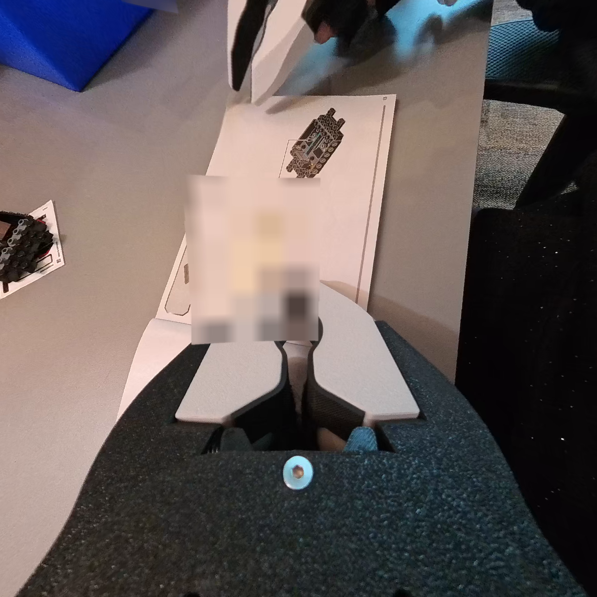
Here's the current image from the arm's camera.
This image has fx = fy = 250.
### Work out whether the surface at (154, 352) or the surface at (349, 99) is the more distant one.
surface at (349, 99)

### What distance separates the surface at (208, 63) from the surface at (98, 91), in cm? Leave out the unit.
11.1

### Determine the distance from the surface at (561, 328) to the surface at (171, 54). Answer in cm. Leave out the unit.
37.3

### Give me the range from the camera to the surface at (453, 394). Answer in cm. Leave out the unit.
6.8

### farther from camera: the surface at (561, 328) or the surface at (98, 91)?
surface at (98, 91)

